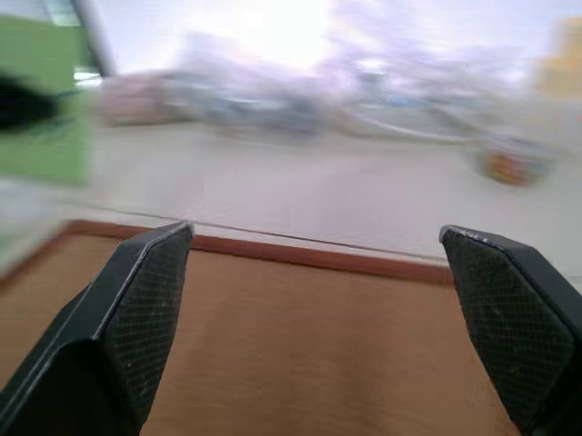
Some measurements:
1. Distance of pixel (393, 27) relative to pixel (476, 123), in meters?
~0.15 m.
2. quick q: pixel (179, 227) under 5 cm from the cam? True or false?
False.
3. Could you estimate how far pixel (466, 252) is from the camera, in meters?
~0.09 m.
